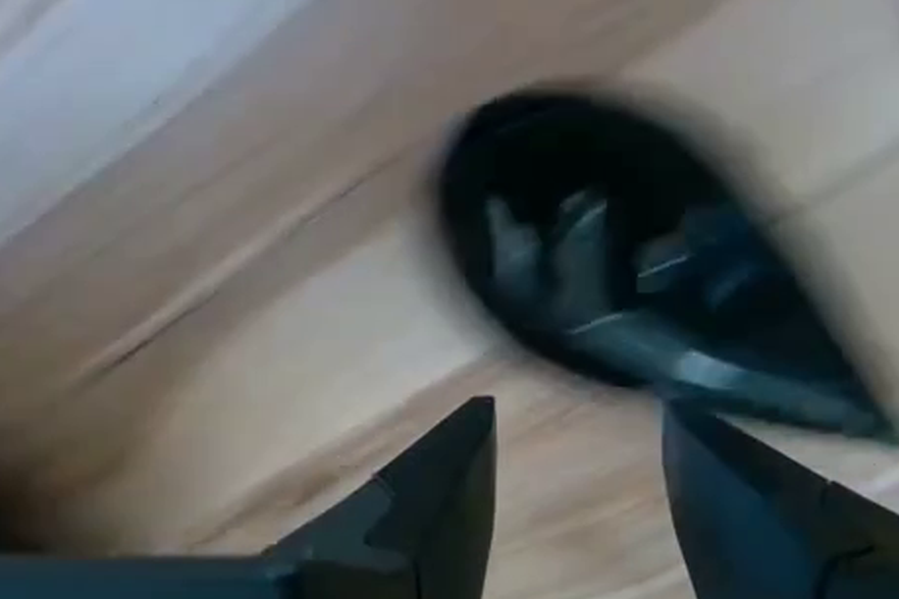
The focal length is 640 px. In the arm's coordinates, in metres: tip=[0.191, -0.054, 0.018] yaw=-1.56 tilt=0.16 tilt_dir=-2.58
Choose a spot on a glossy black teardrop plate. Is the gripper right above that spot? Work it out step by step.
Glossy black teardrop plate: at (656, 279)
Going straight down, the gripper lands at: (577, 380)
Error right in the image ≈ 0.014 m
Error up in the image ≈ 0.020 m
Image right, in the arm's axes = (cos(yaw), sin(yaw)) = (cos(-1.56), sin(-1.56)) = (0.011, -1.000)
Image up, in the arm's axes = (-sin(yaw), cos(yaw)) = (1.000, 0.011)
Move = error right * image right + error up * image up = 0.014 * (0.011, -1.000) + 0.020 * (1.000, 0.011) = (0.020, -0.014) m
Target = tip + move = (0.191, -0.054) + (0.020, -0.014) = (0.211, -0.068) m
Distance to move = sqrt(0.020^2 + (-0.014)^2) = 0.024 m
Lined up (within 0.02 m)? 0.024 >= 0.02, so no
